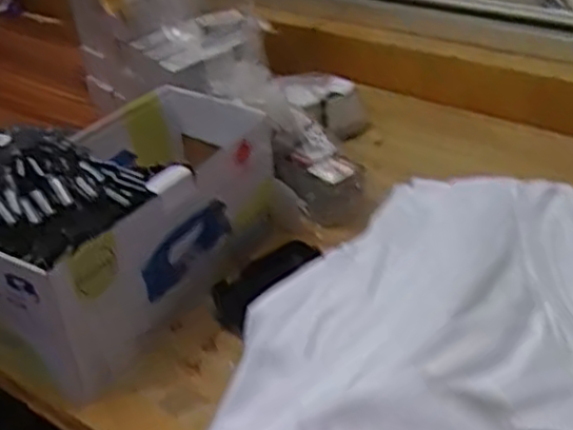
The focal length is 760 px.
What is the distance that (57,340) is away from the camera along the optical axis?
584 millimetres

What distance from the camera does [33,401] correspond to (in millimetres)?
628

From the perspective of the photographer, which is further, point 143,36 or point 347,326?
point 143,36

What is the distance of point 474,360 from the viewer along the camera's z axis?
1.555 ft

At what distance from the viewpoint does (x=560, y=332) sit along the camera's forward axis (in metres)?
0.505

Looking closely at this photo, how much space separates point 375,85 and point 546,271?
0.492m

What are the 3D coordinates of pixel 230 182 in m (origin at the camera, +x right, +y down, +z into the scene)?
(-0.051, -0.029, 0.683)

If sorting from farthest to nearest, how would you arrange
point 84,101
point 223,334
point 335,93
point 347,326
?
1. point 84,101
2. point 335,93
3. point 223,334
4. point 347,326

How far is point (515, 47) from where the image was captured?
0.935 metres

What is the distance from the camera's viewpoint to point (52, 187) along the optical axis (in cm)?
59.3

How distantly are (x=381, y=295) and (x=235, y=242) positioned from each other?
0.795ft

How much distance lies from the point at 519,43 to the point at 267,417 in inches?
25.48

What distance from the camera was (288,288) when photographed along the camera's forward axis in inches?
21.72

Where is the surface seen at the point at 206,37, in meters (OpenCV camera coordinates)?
(-0.091, -0.203, 0.870)

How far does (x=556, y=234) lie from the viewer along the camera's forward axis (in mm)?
574

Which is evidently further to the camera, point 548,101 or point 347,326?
point 548,101

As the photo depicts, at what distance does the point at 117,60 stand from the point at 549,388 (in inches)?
26.79

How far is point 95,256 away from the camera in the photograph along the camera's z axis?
0.563 metres

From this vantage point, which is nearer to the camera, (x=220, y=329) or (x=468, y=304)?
(x=468, y=304)

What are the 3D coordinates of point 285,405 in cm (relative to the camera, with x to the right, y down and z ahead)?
(0.0, 11.6, 46.5)

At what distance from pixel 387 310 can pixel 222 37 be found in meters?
0.482

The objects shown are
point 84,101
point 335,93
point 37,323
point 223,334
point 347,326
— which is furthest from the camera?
point 84,101

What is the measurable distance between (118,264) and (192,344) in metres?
0.113
